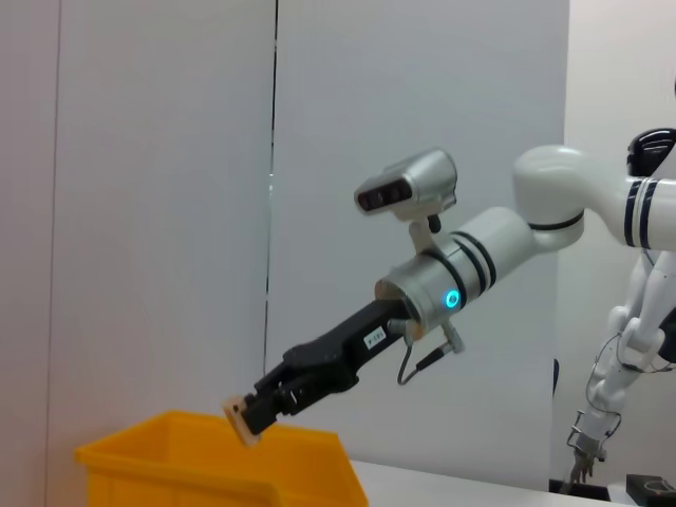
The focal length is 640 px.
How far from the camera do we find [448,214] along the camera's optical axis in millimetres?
862

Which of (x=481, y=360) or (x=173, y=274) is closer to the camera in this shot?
(x=173, y=274)

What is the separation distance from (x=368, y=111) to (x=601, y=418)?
59.40 inches

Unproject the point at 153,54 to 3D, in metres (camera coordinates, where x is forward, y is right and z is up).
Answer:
(0.687, -0.188, 0.214)

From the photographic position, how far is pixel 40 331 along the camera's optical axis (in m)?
0.56

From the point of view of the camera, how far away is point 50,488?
1.897ft

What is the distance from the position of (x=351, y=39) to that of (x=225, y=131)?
0.23m

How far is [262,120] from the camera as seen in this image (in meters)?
0.91

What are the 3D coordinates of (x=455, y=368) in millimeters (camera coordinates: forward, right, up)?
(861, 167, -150)

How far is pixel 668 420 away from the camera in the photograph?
2.45 meters

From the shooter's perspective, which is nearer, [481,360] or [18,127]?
[18,127]

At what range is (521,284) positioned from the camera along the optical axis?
0.83m

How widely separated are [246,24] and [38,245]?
452 mm

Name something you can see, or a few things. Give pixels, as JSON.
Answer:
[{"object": "eraser", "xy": [240, 421]}]

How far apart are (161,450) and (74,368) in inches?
4.68

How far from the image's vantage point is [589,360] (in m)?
2.46

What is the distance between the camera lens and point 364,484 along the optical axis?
0.82 m

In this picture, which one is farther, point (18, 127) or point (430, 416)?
point (430, 416)
